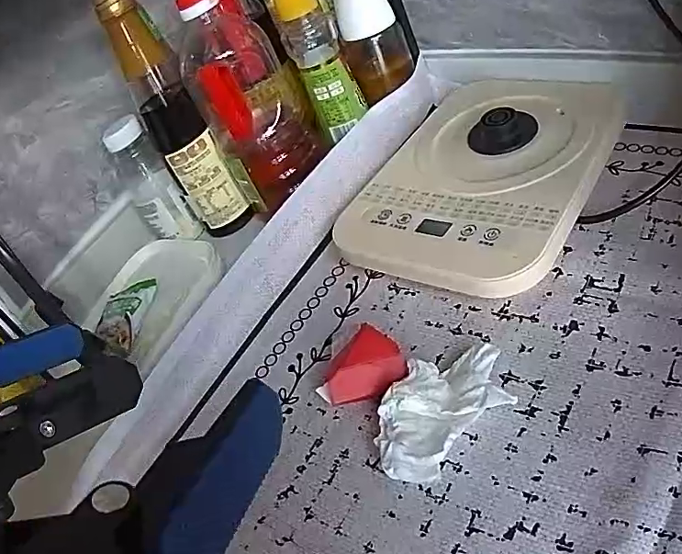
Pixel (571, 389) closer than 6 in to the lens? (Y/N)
N
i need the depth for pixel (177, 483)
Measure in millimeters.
Roughly 91 mm
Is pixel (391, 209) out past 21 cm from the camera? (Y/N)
Y
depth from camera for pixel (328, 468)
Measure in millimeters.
Roughly 316 mm
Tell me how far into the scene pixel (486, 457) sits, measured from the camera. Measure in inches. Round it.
Roughly 11 in
